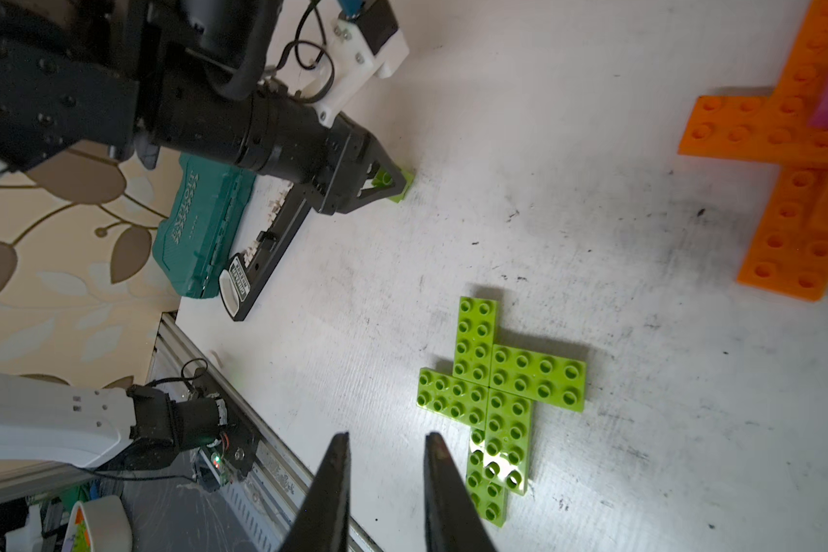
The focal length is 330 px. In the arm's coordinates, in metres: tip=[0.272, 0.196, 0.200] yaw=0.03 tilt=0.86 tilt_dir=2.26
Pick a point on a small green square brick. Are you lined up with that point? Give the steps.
Small green square brick: at (543, 377)
Where the gripper would land if lowered straight down: (531, 383)
Offset right in the picture ≈ 0.008 m
Offset up in the picture ≈ 0.004 m
Picture right, in the arm's axes = (cos(yaw), sin(yaw)) = (cos(0.03), sin(0.03)) = (1.000, 0.030)
Picture up, in the arm's axes = (-sin(yaw), cos(yaw)) = (-0.030, 1.000)
Move = offset right × picture right + offset up × picture up = 0.008 × (1.000, 0.030) + 0.004 × (-0.030, 1.000) = (0.008, 0.004) m
Goal = tip + move = (0.272, 0.196) + (0.008, 0.004) = (0.280, 0.200) m
Distance to move = √(0.008² + 0.004²) = 0.009 m
Lined up (within 0.02 m)? 0.009 < 0.02, so yes
